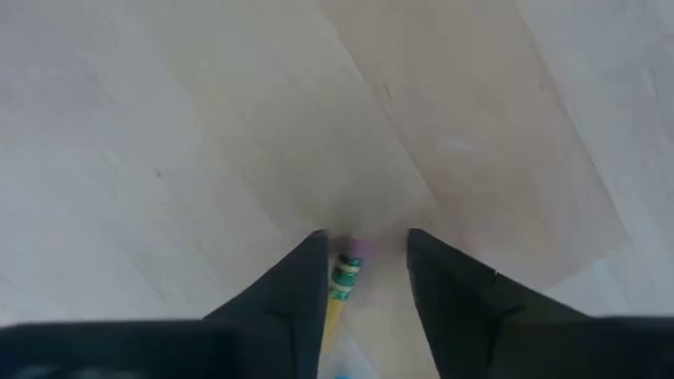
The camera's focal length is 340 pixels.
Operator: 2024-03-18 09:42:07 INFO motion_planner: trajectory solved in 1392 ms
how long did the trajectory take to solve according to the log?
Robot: 1392 ms
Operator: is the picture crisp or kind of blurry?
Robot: kind of blurry
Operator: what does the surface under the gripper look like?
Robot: pale, wood-like planks
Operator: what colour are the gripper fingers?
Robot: black
